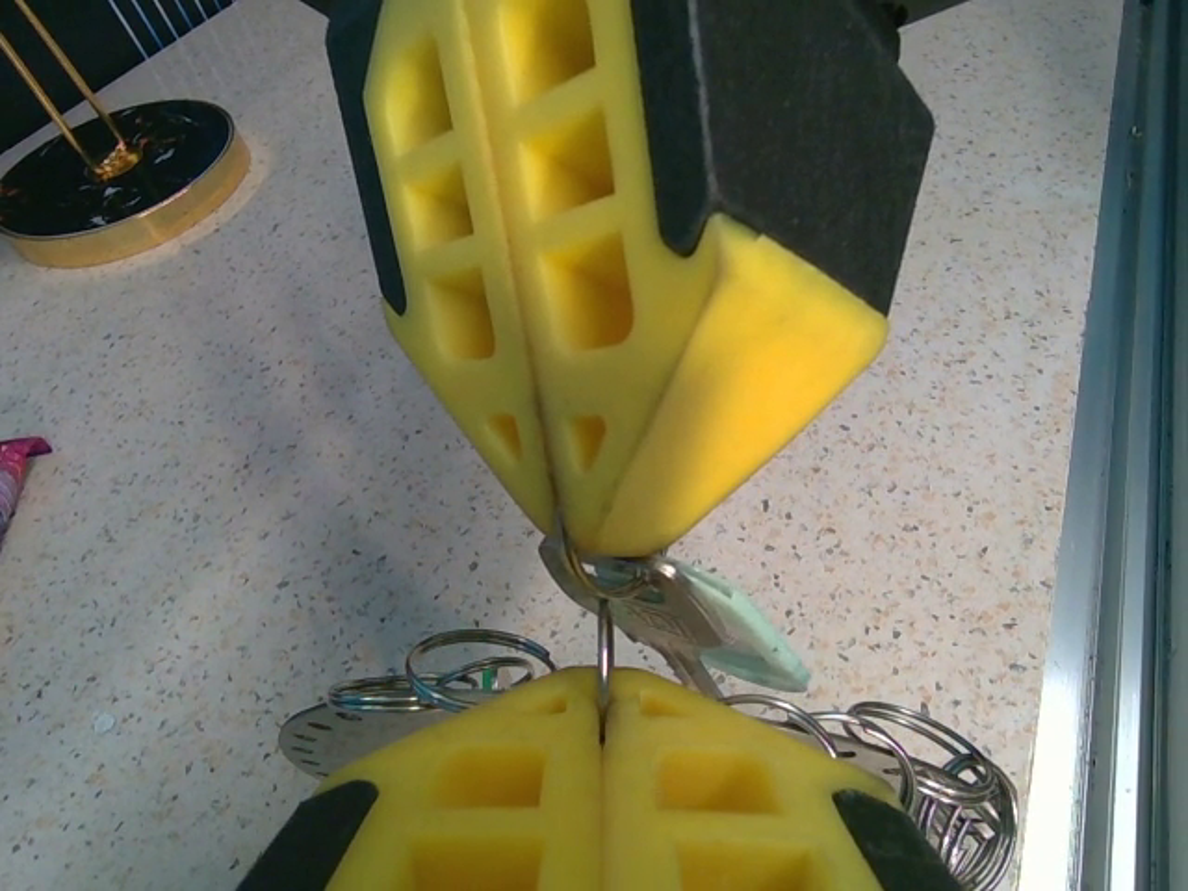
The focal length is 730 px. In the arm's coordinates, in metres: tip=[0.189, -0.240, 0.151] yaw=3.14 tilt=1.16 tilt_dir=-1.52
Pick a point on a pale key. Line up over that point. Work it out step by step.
Pale key: at (743, 633)
Where the gripper would land: (663, 880)
Gap right in the picture ≈ 0.018 m
Gap up in the picture ≈ 0.005 m
Picture right, in the arm's axes = (cos(yaw), sin(yaw)) = (cos(3.14), sin(3.14)) = (-1.000, 0.002)
Picture up, in the arm's axes = (-sin(yaw), cos(yaw)) = (-0.002, -1.000)
Move = gap right * picture right + gap up * picture up = 0.018 * (-1.000, 0.002) + 0.005 * (-0.002, -1.000) = (-0.018, -0.005) m
Target = tip + move = (0.189, -0.240) + (-0.018, -0.005) = (0.171, -0.245) m
Length of the move = sqrt((-0.018)^2 + (-0.005)^2) = 0.019 m
Lined up already (within 0.02 m)? 0.019 < 0.02, so yes
